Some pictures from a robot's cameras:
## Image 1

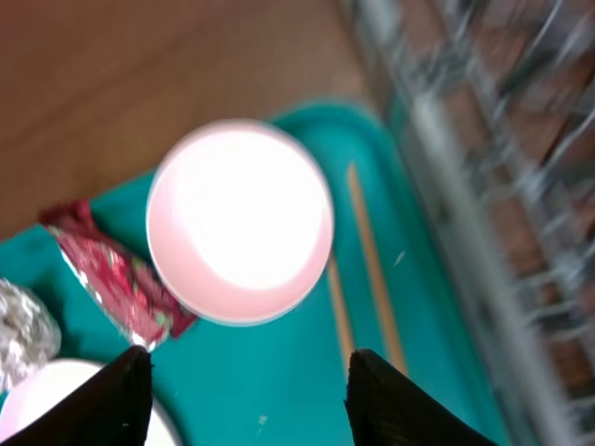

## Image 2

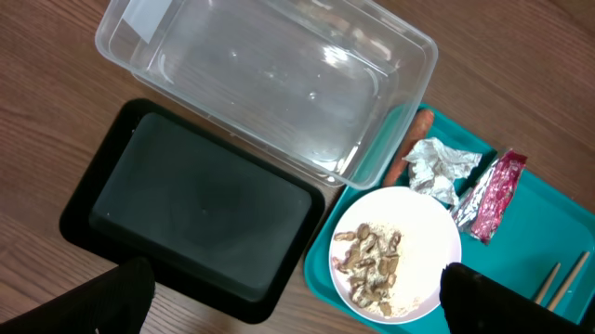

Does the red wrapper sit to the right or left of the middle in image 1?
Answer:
left
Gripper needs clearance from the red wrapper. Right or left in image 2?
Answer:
left
